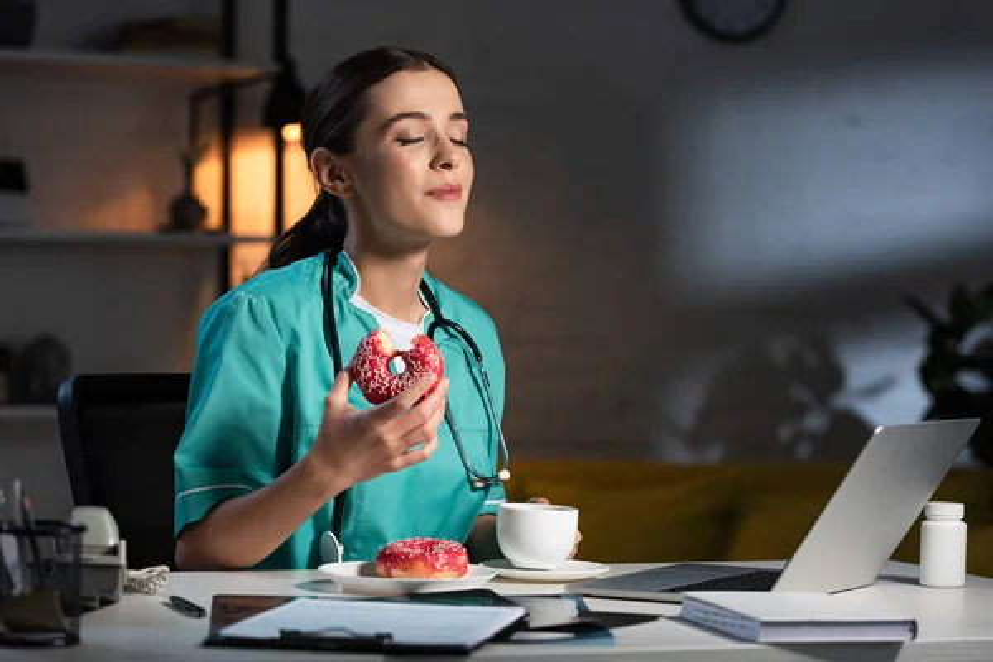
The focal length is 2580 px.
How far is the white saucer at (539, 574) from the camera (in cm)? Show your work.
Opposite edges: (483, 565), (608, 566)
True size across the view ≈ 12.8 cm
Size in the image = sqrt((608 - 483)^2 + (566 - 565)^2) = 125 px
Distance from the camera = focal length * true size / size in the image = 2580 * 12.8 / 125 = 264.2 cm
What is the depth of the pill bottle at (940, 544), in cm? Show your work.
Opposite edges: (944, 501), (942, 588)
True size across the view ≈ 9.0 cm
Size in the image = sqrt((944 - 942)^2 + (588 - 501)^2) = 87 px
Distance from the camera = focal length * true size / size in the image = 2580 * 9.0 / 87 = 266.9 cm
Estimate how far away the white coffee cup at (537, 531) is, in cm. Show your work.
Opposite edges: (496, 532), (578, 532)
True size across the view ≈ 8.4 cm
Size in the image = 578 - 496 = 82 px
Distance from the camera = focal length * true size / size in the image = 2580 * 8.4 / 82 = 264.3 cm
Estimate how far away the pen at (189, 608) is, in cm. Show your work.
Opposite edges: (167, 598), (204, 616)
True size across the view ≈ 3.8 cm
Size in the image = sqrt((204 - 167)^2 + (616 - 598)^2) = 41 px
Distance from the camera = focal length * true size / size in the image = 2580 * 3.8 / 41 = 239.1 cm
